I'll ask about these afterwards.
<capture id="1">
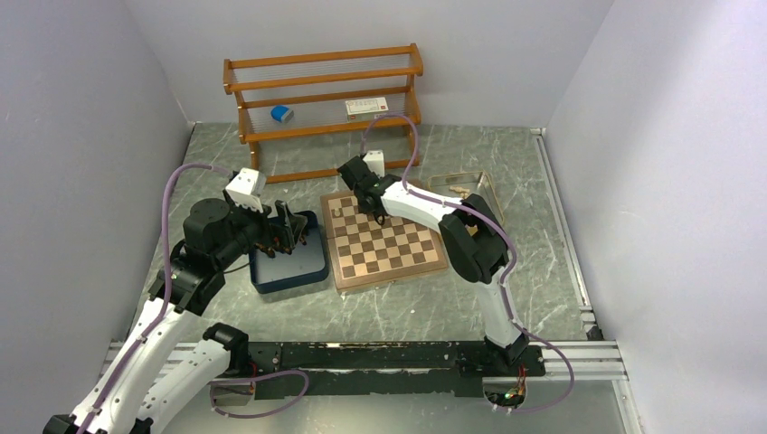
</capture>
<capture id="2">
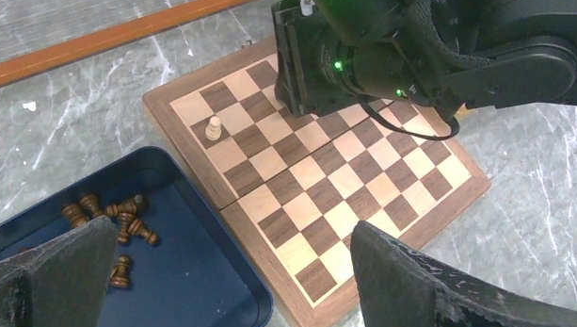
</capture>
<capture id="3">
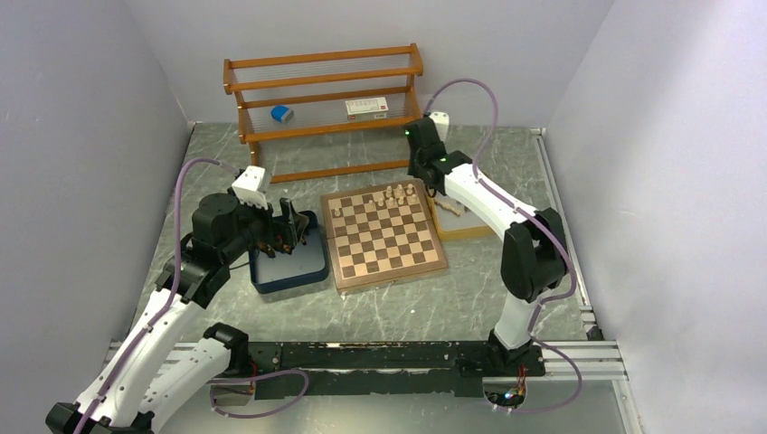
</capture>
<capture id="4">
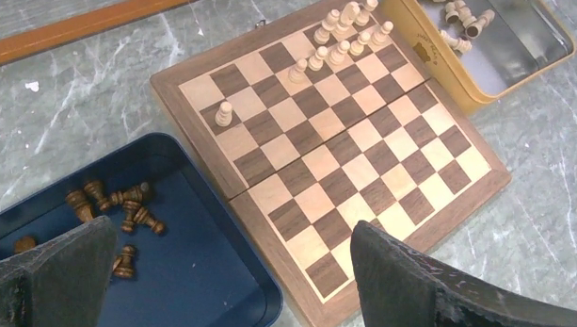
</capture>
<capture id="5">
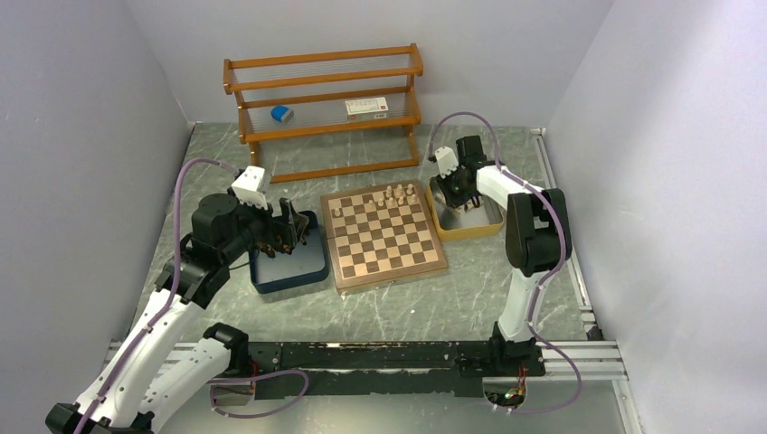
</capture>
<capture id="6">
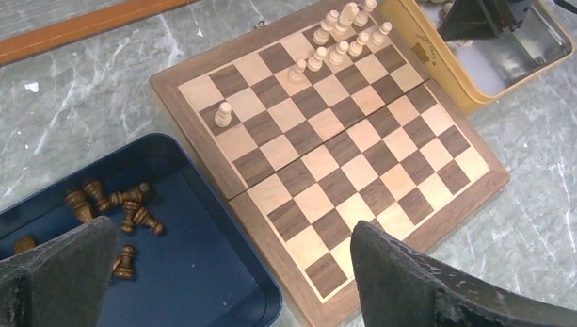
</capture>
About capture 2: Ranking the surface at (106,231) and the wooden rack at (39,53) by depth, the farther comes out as the wooden rack at (39,53).
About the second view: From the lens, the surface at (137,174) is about 38.2 cm away.
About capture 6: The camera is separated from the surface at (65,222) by 33.3 cm.
